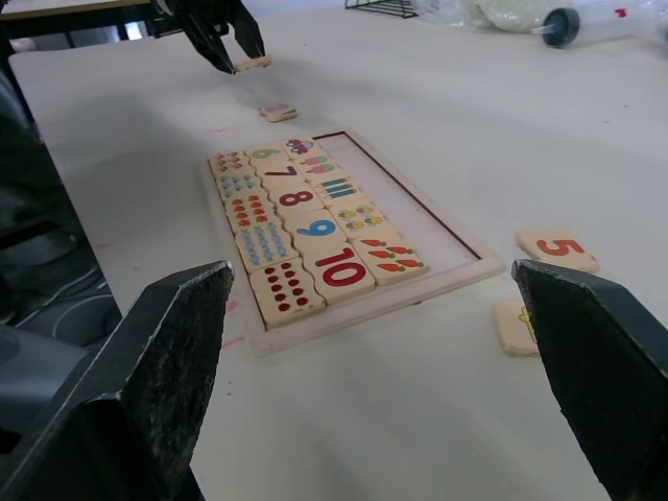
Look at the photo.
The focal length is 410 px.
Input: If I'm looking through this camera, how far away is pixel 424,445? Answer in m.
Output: around 0.14 m
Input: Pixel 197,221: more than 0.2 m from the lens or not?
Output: yes
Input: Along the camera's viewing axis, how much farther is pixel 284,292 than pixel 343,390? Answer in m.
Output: around 0.04 m
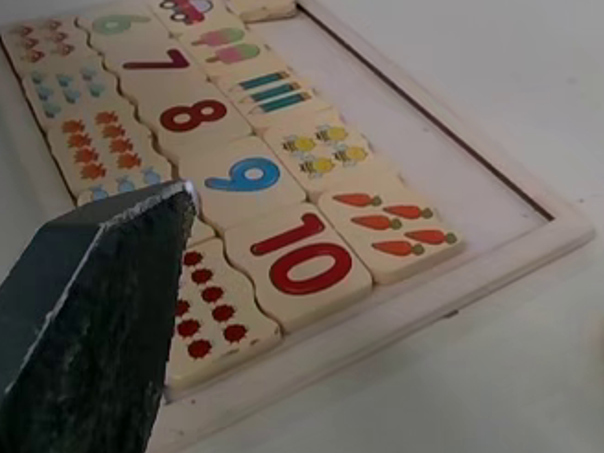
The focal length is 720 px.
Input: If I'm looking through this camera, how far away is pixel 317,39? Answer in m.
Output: around 0.28 m
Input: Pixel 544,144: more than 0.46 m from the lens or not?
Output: no
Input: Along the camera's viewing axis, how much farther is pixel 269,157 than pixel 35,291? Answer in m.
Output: around 0.15 m
